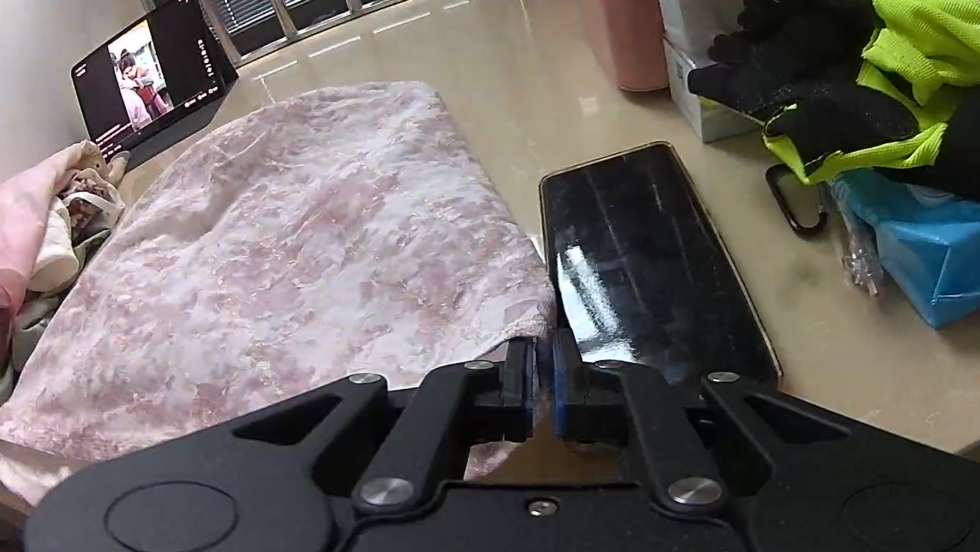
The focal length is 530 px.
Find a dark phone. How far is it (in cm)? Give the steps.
Pixel: (648, 284)
Opposite edges: (567, 321), (726, 252)
Size in pixels = √((726 − 567)² + (321 − 252)²) = 173 px
True size ≈ 6.8 cm
Distance = focal length × true size ÷ size in pixels = 530 × 6.8 ÷ 173 = 20.8 cm
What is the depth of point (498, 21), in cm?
54.7
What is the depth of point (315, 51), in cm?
71.1
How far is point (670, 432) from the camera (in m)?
0.07
